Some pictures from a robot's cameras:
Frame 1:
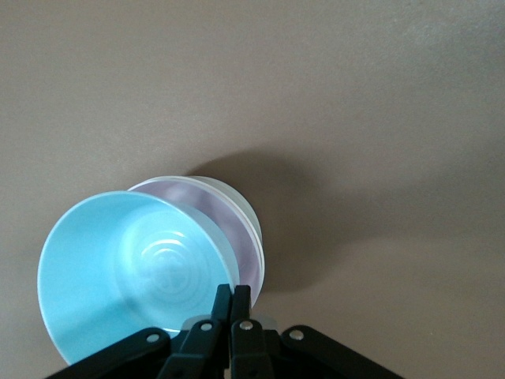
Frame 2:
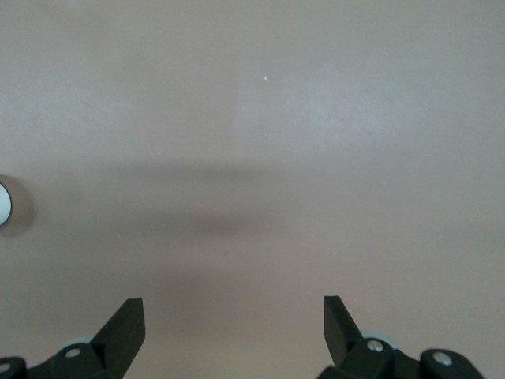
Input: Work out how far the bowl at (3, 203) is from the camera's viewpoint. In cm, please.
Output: I'd say 56.2 cm.
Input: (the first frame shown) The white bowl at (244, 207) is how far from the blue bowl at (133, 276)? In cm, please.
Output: Best guess: 8.8 cm.
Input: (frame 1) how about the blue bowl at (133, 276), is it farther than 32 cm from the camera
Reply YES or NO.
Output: NO
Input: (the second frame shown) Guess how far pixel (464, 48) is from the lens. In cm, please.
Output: Pixel (464, 48) sits about 46.8 cm away.
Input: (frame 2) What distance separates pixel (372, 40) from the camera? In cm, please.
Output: 47.7 cm, roughly.
